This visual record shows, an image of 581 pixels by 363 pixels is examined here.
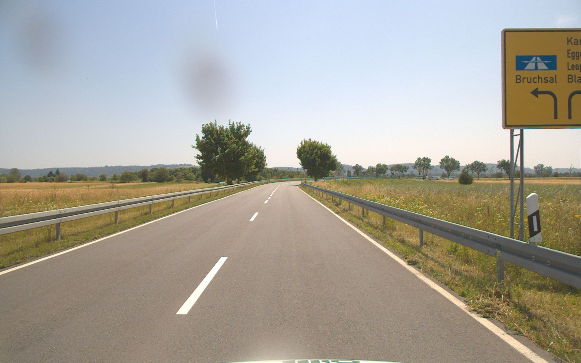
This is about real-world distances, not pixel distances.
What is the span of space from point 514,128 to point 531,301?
6.14 meters

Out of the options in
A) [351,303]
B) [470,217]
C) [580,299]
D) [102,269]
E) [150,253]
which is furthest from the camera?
[470,217]

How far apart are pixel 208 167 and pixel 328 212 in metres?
53.9

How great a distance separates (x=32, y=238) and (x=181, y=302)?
8238mm

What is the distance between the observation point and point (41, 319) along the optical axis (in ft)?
17.5

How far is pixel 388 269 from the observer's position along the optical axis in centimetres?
823

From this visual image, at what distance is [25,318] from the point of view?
5.30m

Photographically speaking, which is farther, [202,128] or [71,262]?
[202,128]

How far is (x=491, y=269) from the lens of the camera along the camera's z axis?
303 inches

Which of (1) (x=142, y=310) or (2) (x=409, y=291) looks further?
(2) (x=409, y=291)

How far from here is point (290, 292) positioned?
6.60 metres

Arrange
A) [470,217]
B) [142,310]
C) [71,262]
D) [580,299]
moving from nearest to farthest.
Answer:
[142,310]
[580,299]
[71,262]
[470,217]

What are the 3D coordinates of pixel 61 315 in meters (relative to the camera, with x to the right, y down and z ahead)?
(-2.60, 1.45, 5.44)

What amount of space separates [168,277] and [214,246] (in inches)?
133

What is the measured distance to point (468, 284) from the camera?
684 centimetres

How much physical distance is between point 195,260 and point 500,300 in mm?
5344

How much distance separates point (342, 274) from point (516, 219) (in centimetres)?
593

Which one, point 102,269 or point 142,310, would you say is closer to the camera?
point 142,310

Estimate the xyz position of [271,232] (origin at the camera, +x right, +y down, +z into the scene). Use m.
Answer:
(-0.65, 1.44, 13.58)

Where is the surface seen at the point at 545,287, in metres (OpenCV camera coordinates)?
(3.75, 1.55, 7.33)

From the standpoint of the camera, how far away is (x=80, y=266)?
8353 mm

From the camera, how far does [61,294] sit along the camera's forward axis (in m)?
6.49

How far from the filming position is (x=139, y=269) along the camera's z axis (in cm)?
826
